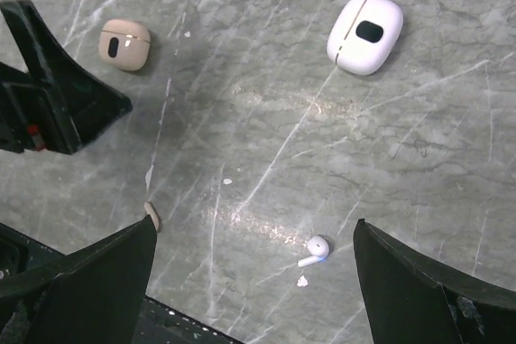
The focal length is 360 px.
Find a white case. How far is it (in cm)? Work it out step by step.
Location: (365, 34)
Opposite edges: (337, 19), (392, 47)
Size in the image = sqrt((392 - 337)**2 + (47 - 19)**2) = 62 px
Physical size ~ 4.5 cm
Depth = focal length * physical size / size in the image = 360 * 4.5 / 62 = 26.1 cm
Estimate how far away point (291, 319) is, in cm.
29.3
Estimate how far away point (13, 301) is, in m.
0.068
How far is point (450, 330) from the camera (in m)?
0.071
